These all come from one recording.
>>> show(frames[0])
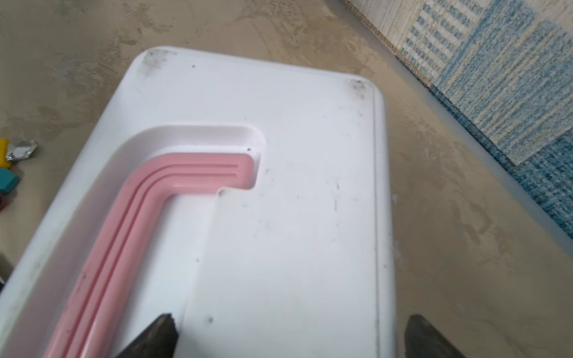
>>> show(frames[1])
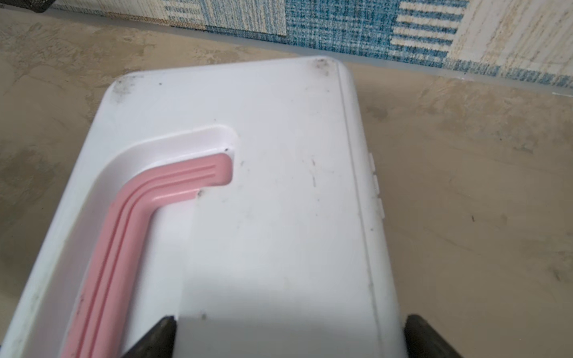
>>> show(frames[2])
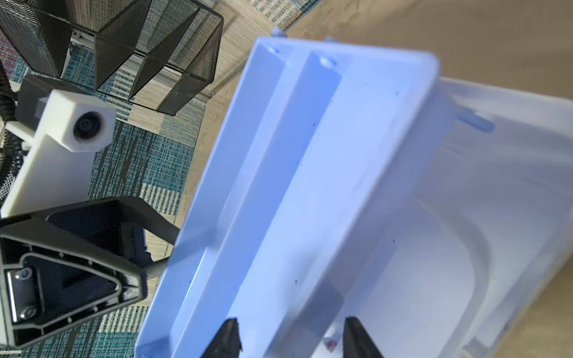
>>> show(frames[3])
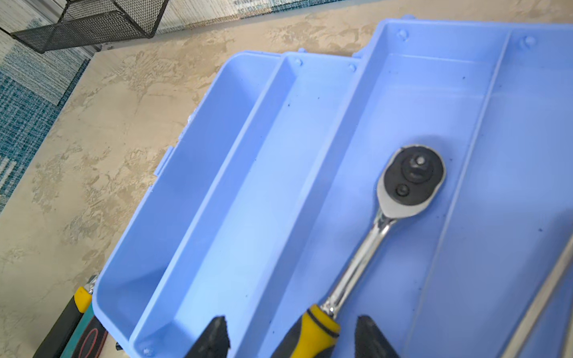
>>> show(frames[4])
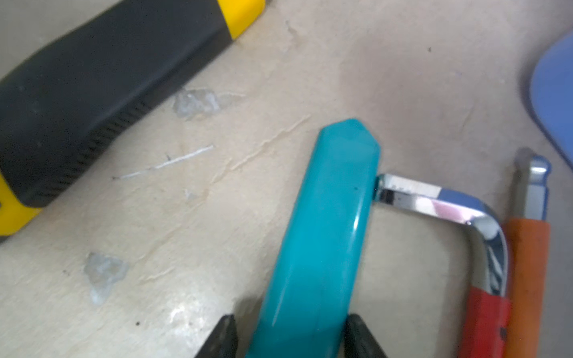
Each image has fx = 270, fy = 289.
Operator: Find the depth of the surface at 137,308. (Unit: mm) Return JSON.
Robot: {"answer_mm": 101}
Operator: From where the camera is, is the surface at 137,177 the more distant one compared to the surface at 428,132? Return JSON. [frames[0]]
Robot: {"answer": false}
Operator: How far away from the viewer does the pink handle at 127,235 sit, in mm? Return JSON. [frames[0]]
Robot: {"answer_mm": 105}
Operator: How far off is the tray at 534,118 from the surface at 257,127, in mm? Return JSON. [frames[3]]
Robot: {"answer_mm": 166}
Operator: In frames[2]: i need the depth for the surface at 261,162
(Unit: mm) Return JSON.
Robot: {"answer_mm": 139}
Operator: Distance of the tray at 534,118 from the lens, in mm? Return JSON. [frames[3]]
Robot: {"answer_mm": 123}
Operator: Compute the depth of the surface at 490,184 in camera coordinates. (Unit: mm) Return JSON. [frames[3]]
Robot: {"answer_mm": 120}
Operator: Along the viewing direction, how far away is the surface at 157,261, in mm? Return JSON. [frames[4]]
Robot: {"answer_mm": 102}
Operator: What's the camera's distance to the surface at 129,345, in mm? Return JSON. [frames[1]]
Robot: {"answer_mm": 110}
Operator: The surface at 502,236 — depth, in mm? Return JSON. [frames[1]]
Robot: {"answer_mm": 216}
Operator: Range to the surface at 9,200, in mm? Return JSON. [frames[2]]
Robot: {"answer_mm": 173}
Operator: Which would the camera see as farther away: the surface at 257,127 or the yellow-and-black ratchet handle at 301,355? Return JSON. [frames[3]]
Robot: {"answer": "surface at 257,127"}
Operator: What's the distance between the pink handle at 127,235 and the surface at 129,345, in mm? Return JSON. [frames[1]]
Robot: {"answer_mm": 42}
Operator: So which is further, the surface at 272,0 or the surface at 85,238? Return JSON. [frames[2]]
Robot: {"answer": "surface at 272,0"}
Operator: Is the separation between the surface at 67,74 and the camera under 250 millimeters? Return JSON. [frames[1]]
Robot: {"answer": false}
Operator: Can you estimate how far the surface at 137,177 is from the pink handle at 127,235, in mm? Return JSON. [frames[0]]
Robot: {"answer_mm": 23}
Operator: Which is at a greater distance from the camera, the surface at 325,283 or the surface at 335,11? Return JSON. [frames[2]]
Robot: {"answer": "surface at 335,11"}
